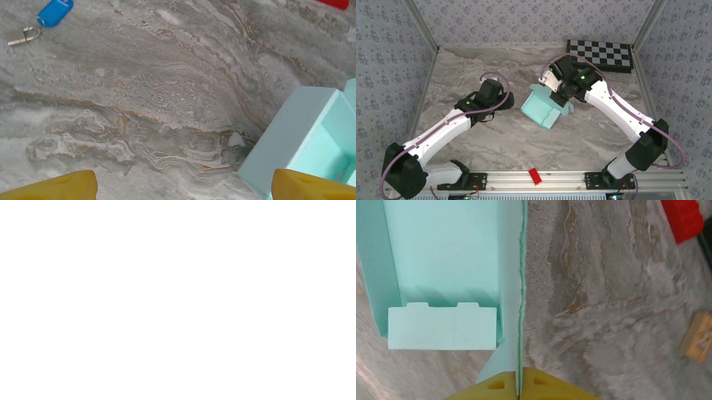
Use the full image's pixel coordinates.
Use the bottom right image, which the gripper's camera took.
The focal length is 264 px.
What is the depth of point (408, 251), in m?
0.225
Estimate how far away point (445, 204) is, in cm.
21.5
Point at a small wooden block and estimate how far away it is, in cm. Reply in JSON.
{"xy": [701, 335], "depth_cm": 33.9}
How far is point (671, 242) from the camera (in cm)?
34.1
